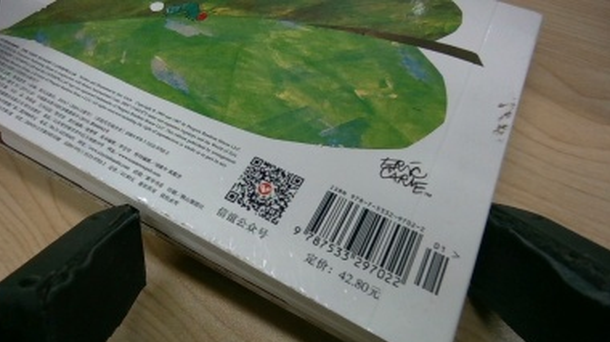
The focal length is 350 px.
**If the image is revealed gradually from the bottom up, which of the barcode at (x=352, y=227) or the book appears last?**
The book

**Tearing strips off a print of this image starting at its top, which of the book or the barcode is torn away first?**
The book

